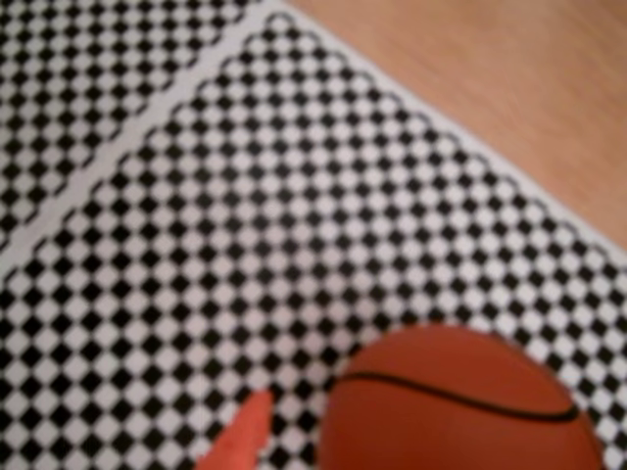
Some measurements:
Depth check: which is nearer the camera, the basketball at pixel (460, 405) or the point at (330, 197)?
The basketball at pixel (460, 405).
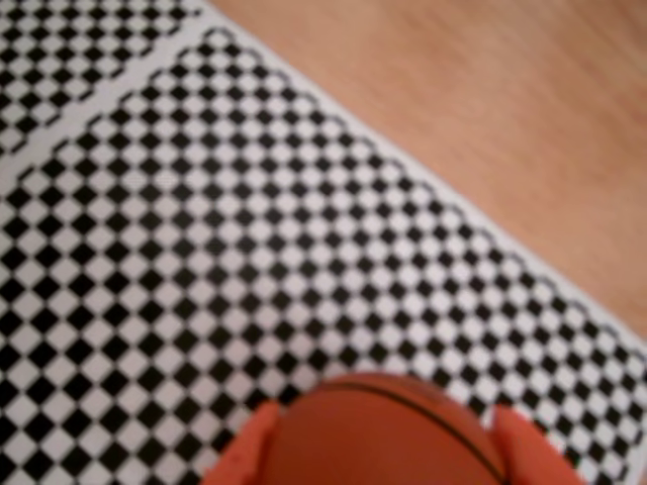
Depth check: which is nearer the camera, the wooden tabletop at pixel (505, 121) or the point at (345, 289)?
The point at (345, 289).
